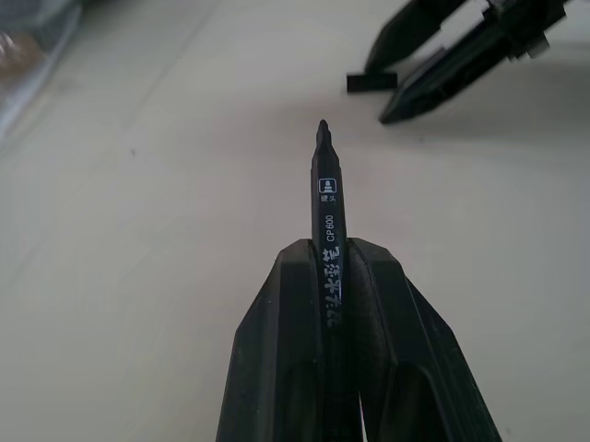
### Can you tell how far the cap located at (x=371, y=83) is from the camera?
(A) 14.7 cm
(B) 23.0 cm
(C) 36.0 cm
B

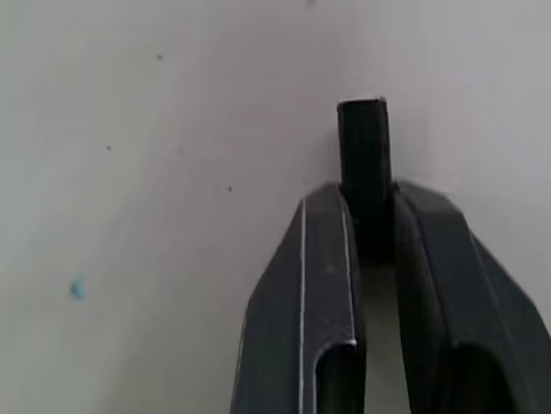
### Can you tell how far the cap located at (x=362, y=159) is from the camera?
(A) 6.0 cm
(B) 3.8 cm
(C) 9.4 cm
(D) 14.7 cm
C

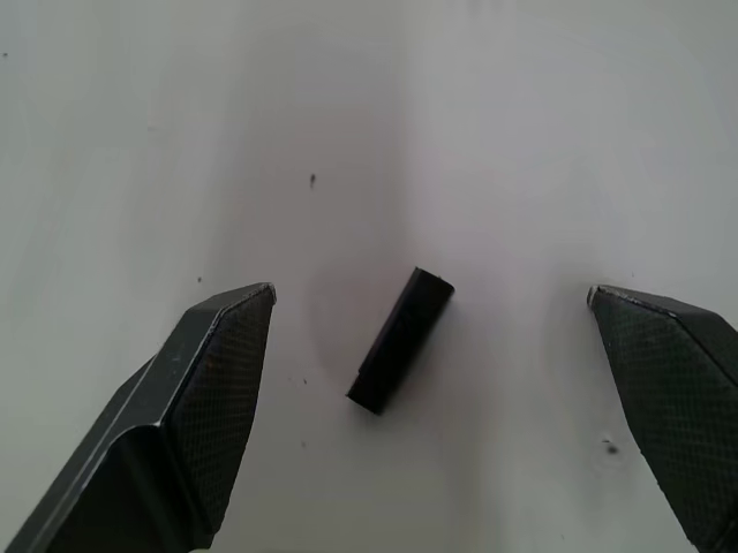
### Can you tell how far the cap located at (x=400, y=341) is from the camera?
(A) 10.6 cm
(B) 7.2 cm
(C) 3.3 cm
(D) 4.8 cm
A

